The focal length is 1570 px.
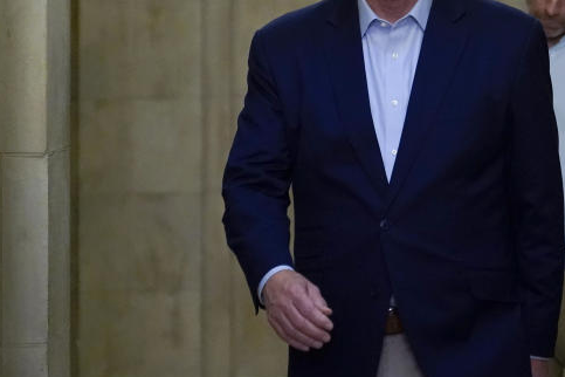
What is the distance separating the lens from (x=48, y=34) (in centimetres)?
372

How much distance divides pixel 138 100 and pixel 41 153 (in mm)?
2999

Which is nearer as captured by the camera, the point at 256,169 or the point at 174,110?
the point at 256,169

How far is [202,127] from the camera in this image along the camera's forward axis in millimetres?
6764

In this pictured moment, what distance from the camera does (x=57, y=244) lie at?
384cm

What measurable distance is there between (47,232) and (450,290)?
1.17 m

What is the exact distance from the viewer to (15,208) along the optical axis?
3.75 meters

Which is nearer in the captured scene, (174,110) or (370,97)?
(370,97)

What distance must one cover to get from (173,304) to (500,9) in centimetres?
394

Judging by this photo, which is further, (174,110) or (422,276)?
(174,110)

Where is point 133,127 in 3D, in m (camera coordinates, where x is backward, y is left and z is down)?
(-6.74, 0.63, -0.26)

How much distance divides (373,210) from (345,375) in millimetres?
321

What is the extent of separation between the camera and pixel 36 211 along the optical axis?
3753 mm

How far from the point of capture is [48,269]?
3.78 meters

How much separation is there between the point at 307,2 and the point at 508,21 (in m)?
3.68

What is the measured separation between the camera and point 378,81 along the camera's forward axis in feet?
10.2

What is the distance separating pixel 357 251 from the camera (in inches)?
118

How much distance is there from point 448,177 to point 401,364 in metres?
0.37

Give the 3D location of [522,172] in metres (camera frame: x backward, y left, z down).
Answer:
(-3.06, -0.47, -0.03)

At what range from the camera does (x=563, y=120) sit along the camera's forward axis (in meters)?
4.38

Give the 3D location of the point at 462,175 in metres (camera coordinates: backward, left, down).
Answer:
(-3.01, -0.35, -0.03)
